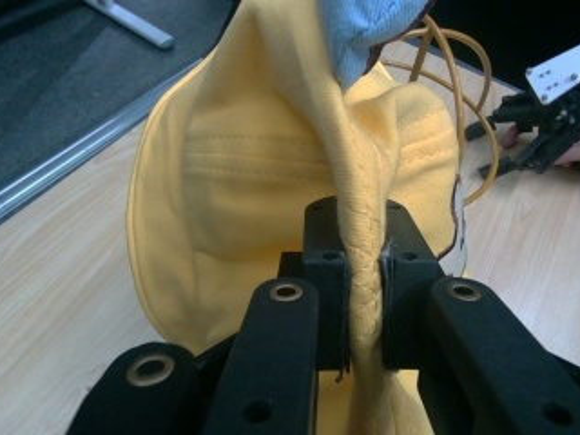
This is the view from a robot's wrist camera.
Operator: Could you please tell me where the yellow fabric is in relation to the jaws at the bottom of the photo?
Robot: Between the jaws
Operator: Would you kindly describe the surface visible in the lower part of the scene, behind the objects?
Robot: It is a pale, wood-look surface.
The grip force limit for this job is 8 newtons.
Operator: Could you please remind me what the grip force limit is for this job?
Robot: 8 newtons
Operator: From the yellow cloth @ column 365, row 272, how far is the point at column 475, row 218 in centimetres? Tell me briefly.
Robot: approx 43.6 cm
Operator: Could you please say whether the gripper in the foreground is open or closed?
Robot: Closed on the fabric
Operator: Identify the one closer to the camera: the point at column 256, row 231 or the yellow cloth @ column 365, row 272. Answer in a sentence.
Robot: Pretty sure it's the yellow cloth @ column 365, row 272.
